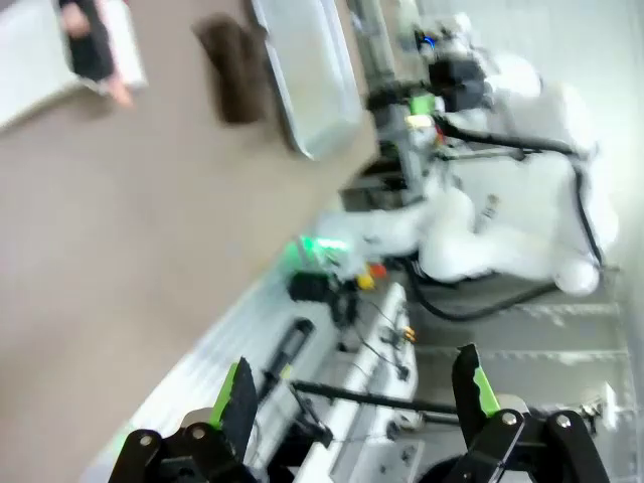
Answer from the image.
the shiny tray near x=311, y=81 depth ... 0.680 metres.
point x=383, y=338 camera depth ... 1.139 metres.
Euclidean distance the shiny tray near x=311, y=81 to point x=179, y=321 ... 0.518 metres.
